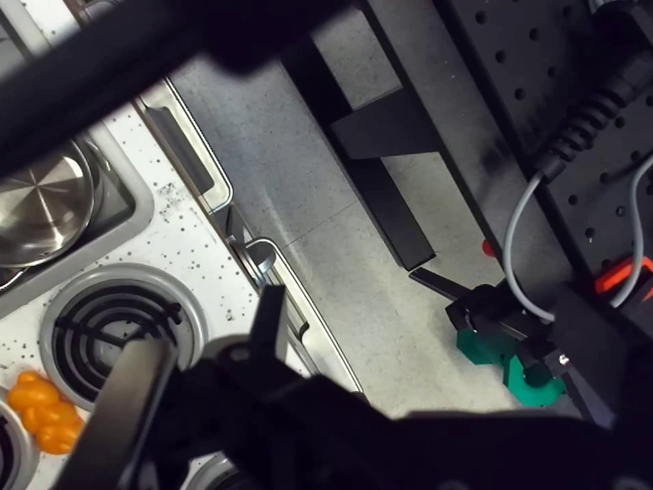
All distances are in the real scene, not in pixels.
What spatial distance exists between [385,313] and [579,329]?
0.91m

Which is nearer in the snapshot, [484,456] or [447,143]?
[484,456]

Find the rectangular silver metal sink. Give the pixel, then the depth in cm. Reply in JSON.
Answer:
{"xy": [139, 205], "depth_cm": 41.1}

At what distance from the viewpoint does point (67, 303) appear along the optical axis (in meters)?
0.41

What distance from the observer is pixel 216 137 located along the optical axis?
95.2 centimetres

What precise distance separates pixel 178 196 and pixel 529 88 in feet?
0.91

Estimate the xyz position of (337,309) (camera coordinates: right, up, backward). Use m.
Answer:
(0.023, -0.135, -1.033)

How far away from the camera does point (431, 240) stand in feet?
3.40

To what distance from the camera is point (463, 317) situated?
389 mm

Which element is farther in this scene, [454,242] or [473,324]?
[454,242]

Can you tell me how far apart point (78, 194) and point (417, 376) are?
0.85 metres

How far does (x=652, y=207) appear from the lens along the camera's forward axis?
0.32 meters

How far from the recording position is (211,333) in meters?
0.44

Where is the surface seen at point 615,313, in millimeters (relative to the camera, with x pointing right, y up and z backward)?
(78, -19, -133)

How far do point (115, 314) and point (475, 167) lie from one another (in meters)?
0.30

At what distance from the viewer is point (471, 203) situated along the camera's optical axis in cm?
32.3

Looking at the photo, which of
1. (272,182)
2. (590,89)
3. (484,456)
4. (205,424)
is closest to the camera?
(484,456)

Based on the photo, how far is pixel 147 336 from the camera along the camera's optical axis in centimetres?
42.0
